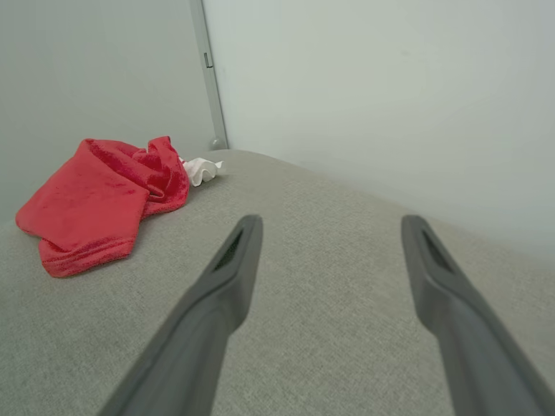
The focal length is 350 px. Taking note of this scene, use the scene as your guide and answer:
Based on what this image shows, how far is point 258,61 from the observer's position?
0.792 m

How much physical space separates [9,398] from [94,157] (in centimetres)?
26.0

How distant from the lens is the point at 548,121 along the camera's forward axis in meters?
0.399

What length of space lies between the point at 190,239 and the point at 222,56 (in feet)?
2.124

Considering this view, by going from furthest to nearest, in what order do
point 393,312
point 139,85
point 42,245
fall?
point 139,85 > point 42,245 > point 393,312

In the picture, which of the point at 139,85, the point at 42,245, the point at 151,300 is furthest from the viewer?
the point at 139,85

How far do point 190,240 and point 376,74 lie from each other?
409 mm

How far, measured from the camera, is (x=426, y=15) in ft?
1.544

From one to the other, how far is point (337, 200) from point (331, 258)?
129mm

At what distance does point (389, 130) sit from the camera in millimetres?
592

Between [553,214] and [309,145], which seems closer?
[553,214]

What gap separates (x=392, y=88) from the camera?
0.557m

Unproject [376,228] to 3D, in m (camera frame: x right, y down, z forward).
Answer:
(0.112, 0.023, 0.388)

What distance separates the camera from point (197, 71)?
2.976ft

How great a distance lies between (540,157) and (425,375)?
36.6 cm

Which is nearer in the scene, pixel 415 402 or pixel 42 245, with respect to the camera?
pixel 415 402

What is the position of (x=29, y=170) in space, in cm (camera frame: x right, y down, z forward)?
(-49.6, -7.5, 76.1)

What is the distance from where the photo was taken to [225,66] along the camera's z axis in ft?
2.936

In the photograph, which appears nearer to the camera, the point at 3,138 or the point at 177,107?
the point at 3,138

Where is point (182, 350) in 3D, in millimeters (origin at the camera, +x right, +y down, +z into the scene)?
(-18, 27, 69)

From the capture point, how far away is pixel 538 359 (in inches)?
8.81

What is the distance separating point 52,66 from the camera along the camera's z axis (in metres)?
0.721

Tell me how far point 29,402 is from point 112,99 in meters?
0.694
